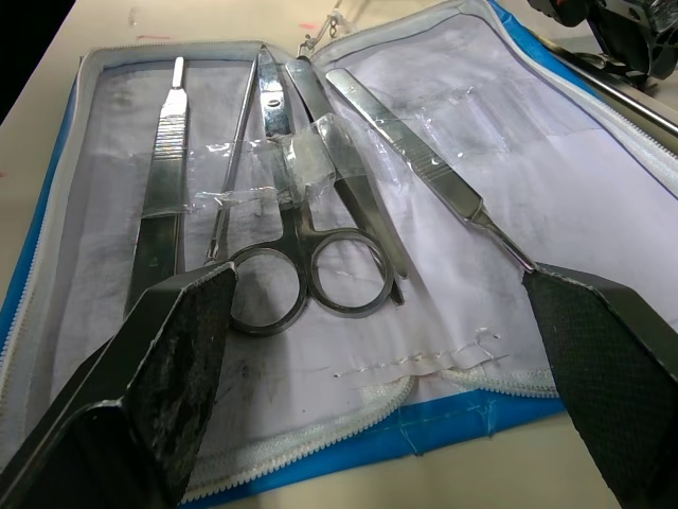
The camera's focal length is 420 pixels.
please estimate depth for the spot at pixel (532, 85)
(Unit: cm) Approximately 13.8 cm.
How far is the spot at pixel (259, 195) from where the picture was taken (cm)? I'd estimate 11.4 cm.
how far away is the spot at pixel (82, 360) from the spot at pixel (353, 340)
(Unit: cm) About 5.5 cm.
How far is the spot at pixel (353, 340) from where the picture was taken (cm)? Its depth is about 8.7 cm.
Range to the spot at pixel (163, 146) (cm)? About 12.4 cm from the camera.
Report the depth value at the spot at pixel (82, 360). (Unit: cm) 8.3 cm from the camera.
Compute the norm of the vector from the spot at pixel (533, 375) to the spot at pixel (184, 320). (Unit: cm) The distance is about 6.7 cm.
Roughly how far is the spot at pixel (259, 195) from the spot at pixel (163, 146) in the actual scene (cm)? About 3.6 cm, straight-line.
